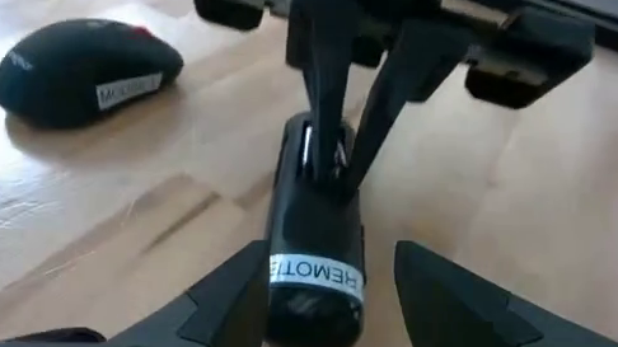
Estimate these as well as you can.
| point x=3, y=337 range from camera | 131 mm |
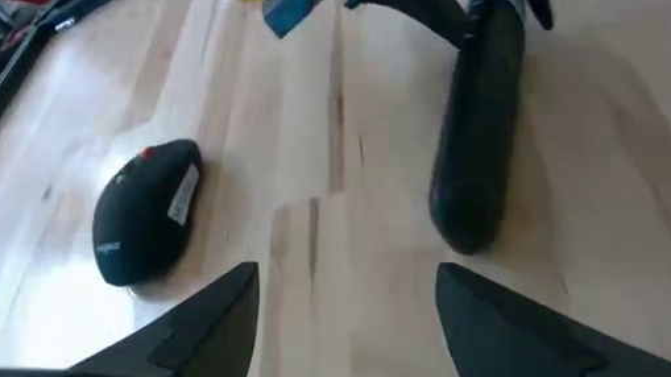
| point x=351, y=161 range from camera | 228 mm |
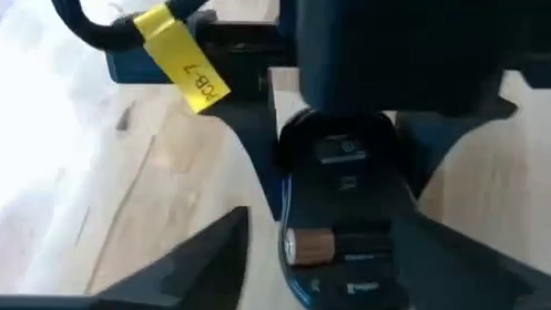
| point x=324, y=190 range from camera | 164 mm |
